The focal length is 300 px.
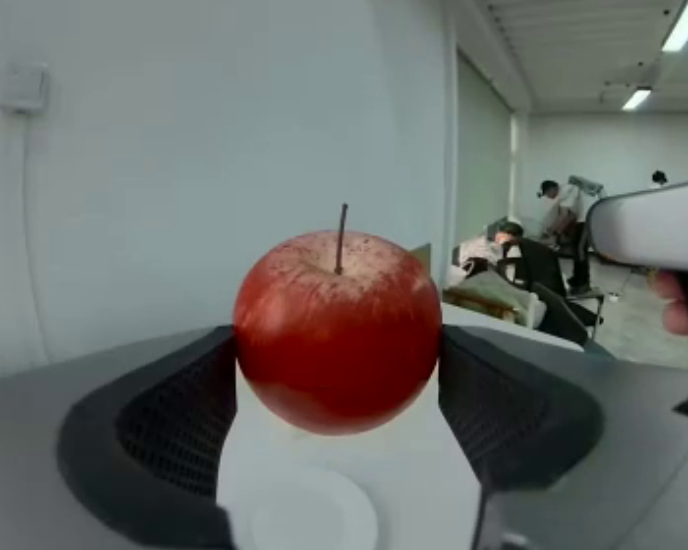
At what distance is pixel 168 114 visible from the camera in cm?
49.8

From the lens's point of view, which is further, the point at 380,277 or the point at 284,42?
the point at 284,42

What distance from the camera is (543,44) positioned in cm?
215.8

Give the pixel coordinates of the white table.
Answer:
[401, 472]

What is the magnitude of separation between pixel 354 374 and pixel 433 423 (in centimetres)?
41.9

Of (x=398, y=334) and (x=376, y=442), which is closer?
(x=398, y=334)

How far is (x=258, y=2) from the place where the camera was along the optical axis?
21.01 inches

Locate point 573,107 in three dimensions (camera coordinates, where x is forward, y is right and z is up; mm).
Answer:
(3860, 4099, 2644)

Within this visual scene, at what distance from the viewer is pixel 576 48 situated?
6.858 ft

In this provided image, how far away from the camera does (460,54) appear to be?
2.043 metres

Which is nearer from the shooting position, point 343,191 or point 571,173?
point 343,191

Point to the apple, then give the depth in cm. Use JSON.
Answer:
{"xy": [339, 332], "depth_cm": 7.8}

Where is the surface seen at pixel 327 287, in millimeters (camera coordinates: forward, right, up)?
(82, -4, -4)

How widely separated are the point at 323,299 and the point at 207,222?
0.666 meters

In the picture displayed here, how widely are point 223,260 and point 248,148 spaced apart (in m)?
0.292

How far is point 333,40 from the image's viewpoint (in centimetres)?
76.2

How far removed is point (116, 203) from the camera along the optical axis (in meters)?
0.486

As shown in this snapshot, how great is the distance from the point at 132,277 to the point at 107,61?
44.2 cm

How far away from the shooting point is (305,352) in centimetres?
7.8

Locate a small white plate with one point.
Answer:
(307, 529)
